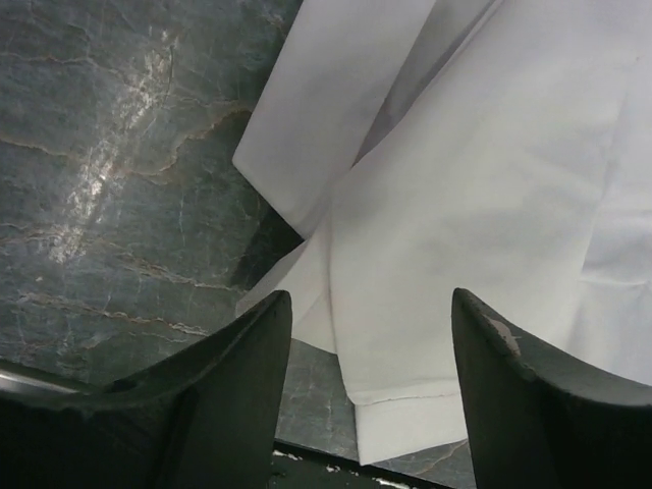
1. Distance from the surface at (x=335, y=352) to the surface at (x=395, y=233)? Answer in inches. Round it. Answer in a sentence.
My estimate is 3 inches.
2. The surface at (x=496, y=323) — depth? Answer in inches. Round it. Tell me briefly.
Approximately 4 inches.
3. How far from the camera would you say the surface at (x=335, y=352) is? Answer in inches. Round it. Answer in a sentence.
Its depth is about 8 inches.
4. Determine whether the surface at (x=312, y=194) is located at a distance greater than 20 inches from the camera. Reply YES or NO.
NO
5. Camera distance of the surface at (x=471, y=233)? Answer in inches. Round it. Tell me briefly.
8 inches, roughly.
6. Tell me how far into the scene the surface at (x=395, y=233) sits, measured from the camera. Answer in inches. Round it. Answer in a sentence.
That's 7 inches.
